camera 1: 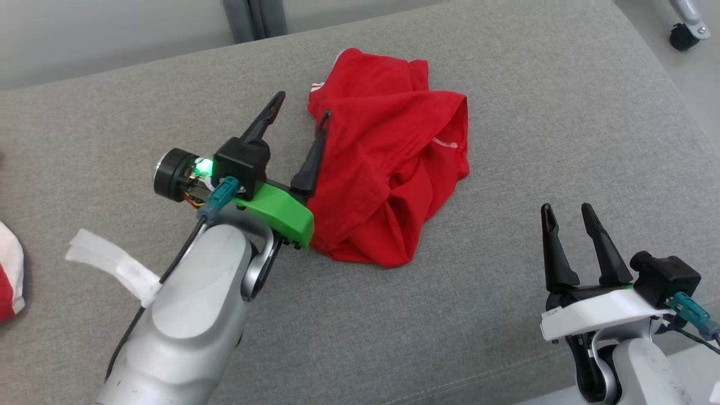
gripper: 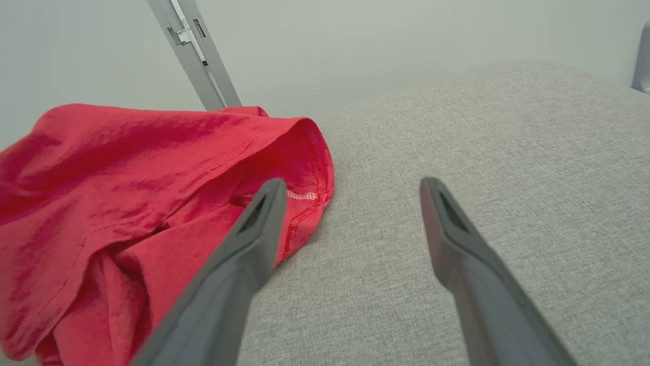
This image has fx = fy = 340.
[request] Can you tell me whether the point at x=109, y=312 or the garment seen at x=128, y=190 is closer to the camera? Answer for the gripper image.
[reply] The point at x=109, y=312.
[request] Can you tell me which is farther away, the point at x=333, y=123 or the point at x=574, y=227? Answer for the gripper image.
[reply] The point at x=333, y=123.
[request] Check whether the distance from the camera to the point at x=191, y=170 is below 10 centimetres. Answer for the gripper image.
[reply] No.
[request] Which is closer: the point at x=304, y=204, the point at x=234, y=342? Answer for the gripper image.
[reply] The point at x=234, y=342.
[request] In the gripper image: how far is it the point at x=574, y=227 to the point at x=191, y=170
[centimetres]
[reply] 25.9 centimetres.
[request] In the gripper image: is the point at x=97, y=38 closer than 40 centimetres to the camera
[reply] No.
